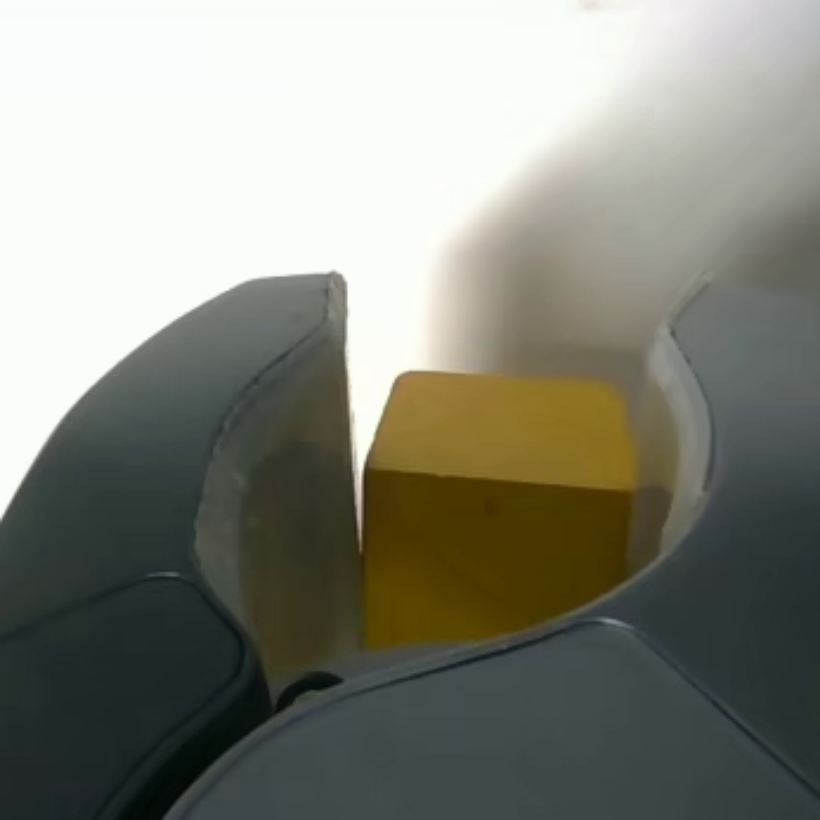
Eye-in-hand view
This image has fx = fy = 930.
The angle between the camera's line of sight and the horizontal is 68°.
